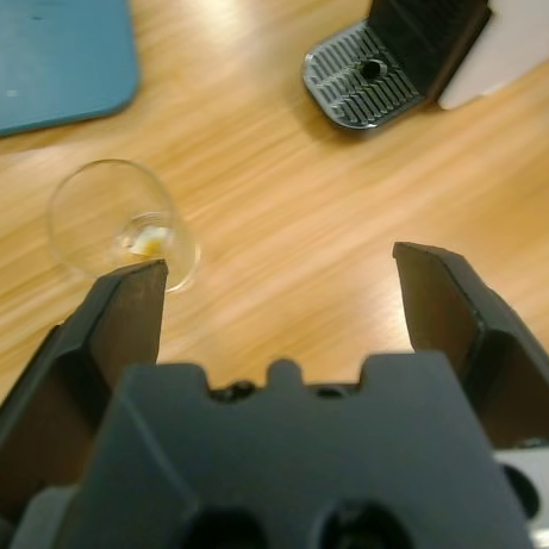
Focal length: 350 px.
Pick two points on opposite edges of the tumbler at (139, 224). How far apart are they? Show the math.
Real span ≈ 10.4 cm
Edge pixels: (48, 209), (190, 233)
Apparent span = √((190 - 48)² + (233 - 209)²) = 144 px
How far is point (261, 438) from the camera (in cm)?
4.8
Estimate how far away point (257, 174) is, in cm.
29.3
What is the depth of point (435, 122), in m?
0.30
